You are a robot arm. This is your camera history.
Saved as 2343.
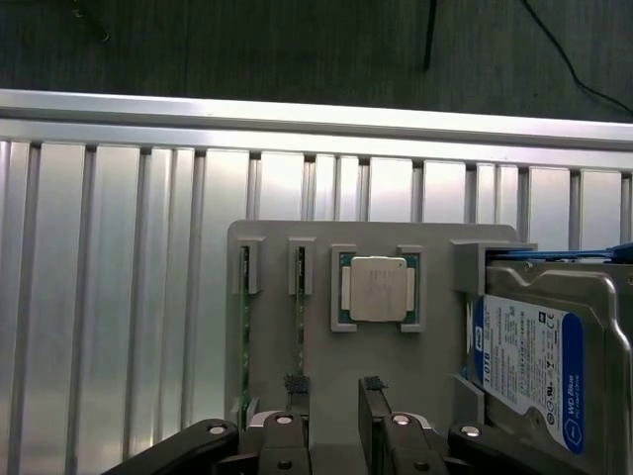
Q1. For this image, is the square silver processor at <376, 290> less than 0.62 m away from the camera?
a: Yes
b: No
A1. a: Yes

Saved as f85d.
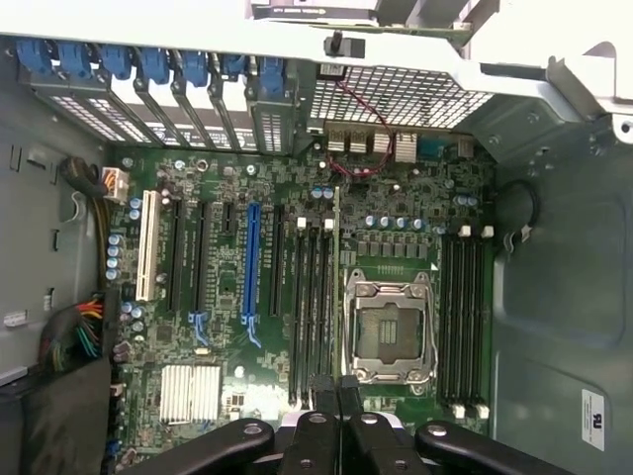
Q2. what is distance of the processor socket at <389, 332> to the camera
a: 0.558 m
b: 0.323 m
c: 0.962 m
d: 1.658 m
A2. b: 0.323 m

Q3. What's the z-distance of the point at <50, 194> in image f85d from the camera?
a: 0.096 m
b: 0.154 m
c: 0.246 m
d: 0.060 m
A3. c: 0.246 m

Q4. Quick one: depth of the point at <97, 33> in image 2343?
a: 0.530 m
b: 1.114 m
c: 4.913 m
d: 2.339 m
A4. b: 1.114 m

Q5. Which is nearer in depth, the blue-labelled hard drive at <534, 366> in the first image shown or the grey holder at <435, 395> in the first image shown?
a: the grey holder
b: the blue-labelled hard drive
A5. b: the blue-labelled hard drive

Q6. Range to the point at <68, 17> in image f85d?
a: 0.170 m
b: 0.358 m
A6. a: 0.170 m

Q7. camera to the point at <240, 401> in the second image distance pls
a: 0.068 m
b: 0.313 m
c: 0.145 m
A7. b: 0.313 m

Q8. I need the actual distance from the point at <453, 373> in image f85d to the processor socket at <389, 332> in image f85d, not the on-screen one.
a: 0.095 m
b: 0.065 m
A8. b: 0.065 m

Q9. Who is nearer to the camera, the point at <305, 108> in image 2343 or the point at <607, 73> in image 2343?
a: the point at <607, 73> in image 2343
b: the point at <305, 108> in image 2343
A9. b: the point at <305, 108> in image 2343

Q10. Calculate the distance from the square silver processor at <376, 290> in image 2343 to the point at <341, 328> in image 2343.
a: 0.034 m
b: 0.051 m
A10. a: 0.034 m

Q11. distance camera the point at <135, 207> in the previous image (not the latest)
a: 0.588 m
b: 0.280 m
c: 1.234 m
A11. b: 0.280 m

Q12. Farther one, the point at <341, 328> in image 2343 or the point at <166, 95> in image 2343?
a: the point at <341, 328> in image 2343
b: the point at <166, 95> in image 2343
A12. b: the point at <166, 95> in image 2343

